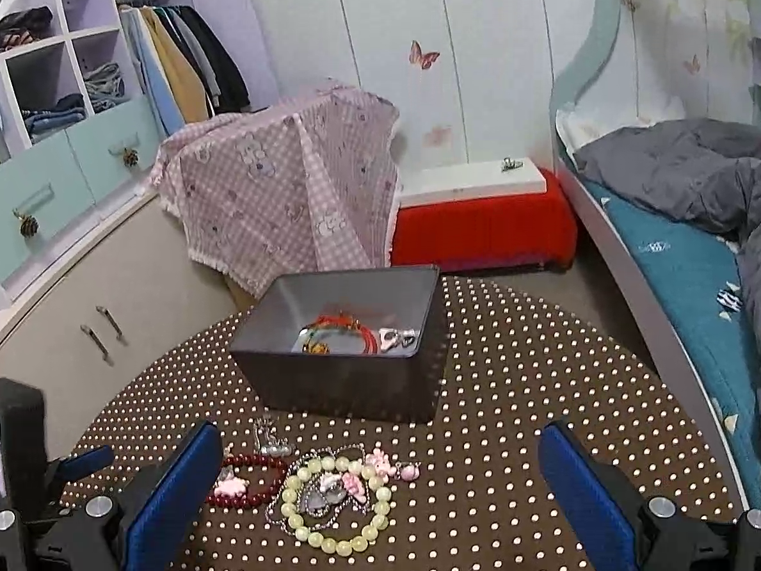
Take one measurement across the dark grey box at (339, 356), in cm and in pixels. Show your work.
True size ≈ 11.5 cm
Endpoints: (339, 271), (339, 415)
Apparent size = 415 - 271 = 144 px
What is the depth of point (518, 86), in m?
1.332
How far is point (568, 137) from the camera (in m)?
1.276
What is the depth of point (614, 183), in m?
1.024
